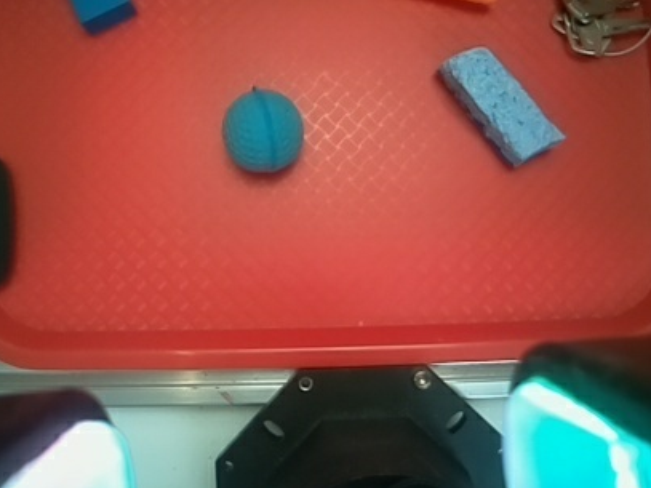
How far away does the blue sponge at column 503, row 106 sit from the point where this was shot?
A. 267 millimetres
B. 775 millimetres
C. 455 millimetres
A.
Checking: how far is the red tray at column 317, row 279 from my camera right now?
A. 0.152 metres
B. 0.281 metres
B.
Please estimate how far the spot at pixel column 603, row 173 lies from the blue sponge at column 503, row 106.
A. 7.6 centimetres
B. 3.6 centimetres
A.
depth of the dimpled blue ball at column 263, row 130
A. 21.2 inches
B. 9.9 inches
B.
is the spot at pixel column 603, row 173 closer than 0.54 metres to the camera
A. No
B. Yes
B.
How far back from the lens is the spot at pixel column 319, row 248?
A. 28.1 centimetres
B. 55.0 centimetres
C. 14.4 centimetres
A.
